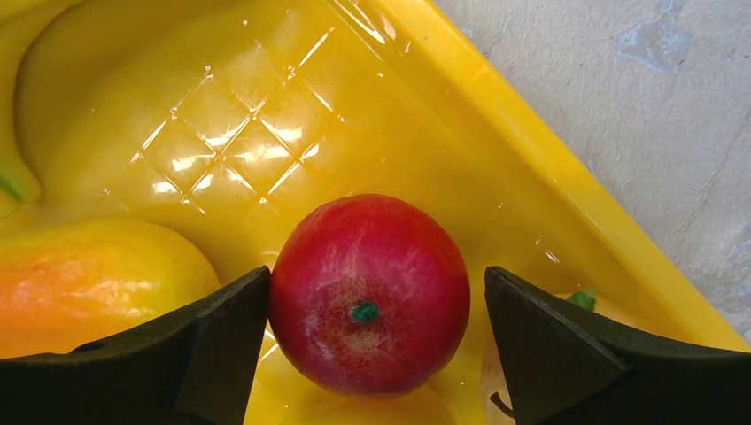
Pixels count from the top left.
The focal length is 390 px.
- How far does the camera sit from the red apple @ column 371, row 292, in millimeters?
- 115 millimeters
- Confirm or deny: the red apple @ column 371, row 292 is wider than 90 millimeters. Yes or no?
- no
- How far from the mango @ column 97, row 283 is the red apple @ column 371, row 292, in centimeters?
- 10.5 centimeters
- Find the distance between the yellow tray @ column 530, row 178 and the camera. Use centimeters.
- 12.4 centimeters
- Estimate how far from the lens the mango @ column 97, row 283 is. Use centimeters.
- 14.0 centimeters
